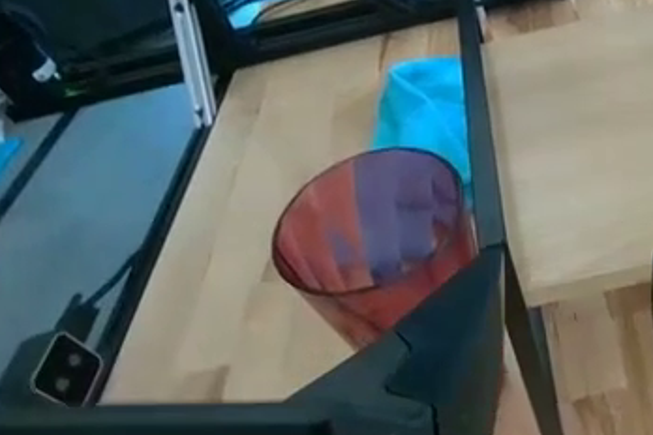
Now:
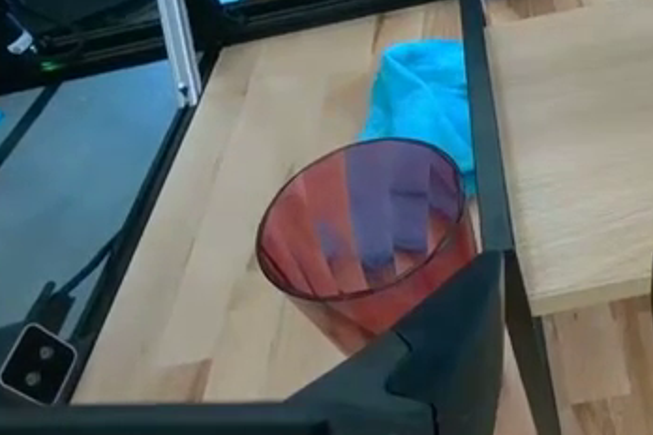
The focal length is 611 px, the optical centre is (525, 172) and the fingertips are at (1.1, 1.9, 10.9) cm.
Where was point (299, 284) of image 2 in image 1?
[311, 282]
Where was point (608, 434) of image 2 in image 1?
[607, 428]
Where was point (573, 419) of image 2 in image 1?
[573, 414]
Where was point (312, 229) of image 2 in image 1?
[323, 232]
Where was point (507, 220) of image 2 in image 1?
[501, 216]
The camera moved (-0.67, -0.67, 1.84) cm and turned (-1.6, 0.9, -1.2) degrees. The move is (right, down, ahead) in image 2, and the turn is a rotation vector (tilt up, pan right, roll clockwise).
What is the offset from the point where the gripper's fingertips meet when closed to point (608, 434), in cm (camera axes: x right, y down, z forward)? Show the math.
In image 1: (607, 428)
Lens distortion: small
Corrected for the turn = (607, 428) rotated by (1.6, -0.9, 1.2) degrees = (591, 409)
Shift in y = 409 − 434 = -25 px
Pixels from centre = 409 − 172 = 237 px
Depth = (focal length × move down − pixels from centre × move ahead) / shift = (611 × (-0.67) − 237 × 1.84) / (-25) = (-409.37 − 436.08) / (-25) = -845.45 / (-25) = 33.8 cm
Right of the camera = (x − centre x) × depth / focal length = (608 − 525) × 33.8 / 611 = 4.6 cm
Down from the camera = (y − centre y) × depth / focal length = (434 − 172) × 33.8 / 611 = 14.5 cm
Offset = (right, down, depth) − fingertips = (4.6, 14.5, 33.8) − (1.1, 1.9, 10.9) = (3.5, 12.6, 22.9) cm
Between the fingers? no
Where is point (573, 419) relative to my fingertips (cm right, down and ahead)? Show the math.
In image 1: (573, 414)
Lens distortion: small
Corrected for the turn = (573, 414) rotated by (1.6, -0.9, 1.2) degrees = (558, 395)
Shift in y = 395 − 419 = -24 px
Pixels from centre = 395 − 172 = 223 px
Depth = (focal length × move down − pixels from centre × move ahead) / shift = (611 × (-0.67) − 223 × 1.84) / (-24) = (-409.37 − 410.32) / (-24) = -819.69 / (-24) = 34.2 cm
Right of the camera = (x − centre x) × depth / focal length = (573 − 525) × 34.2 / 611 = 2.7 cm
Down from the camera = (y − centre y) × depth / focal length = (419 − 172) × 34.2 / 611 = 13.8 cm
Offset = (right, down, depth) − fingertips = (2.7, 13.8, 34.2) − (1.1, 1.9, 10.9) = (1.6, 11.9, 23.3) cm
Between the fingers? no
